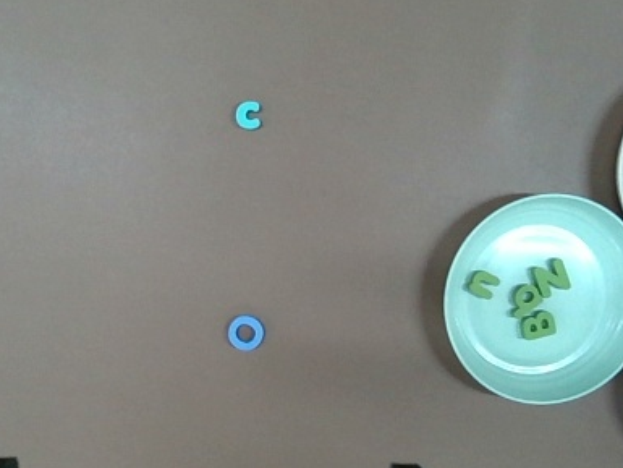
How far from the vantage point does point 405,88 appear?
595 mm

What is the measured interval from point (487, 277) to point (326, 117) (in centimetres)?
21.4

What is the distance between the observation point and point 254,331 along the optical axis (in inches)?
23.10

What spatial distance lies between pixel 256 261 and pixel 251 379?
114 mm

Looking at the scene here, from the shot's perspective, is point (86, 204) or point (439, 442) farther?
point (439, 442)

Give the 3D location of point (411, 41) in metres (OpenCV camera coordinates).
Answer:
(0.090, -0.176, 0.594)

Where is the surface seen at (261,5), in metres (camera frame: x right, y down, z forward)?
(-0.047, -0.206, 0.572)

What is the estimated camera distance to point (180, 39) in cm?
56.4

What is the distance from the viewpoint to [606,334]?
2.056 feet

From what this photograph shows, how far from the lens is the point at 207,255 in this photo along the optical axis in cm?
58.0

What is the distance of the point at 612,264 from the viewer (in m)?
0.62

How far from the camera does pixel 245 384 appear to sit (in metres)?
0.59

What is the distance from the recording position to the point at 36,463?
0.57 meters

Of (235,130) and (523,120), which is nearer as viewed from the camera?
(235,130)

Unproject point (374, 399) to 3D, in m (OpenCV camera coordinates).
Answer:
(0.060, 0.160, 0.612)

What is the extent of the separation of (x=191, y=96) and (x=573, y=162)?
1.196 ft

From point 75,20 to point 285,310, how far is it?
1.072 ft

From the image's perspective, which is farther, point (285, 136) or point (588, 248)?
point (588, 248)

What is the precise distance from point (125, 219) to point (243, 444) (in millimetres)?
244

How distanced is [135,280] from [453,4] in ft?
1.28

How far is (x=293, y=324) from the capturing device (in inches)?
23.45
